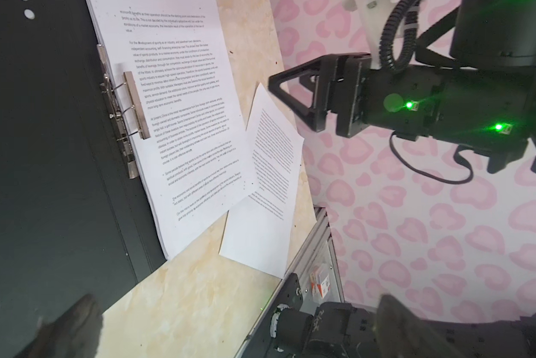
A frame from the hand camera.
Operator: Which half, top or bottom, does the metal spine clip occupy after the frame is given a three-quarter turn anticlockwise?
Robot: top
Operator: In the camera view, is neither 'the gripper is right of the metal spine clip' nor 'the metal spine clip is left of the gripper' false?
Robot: yes
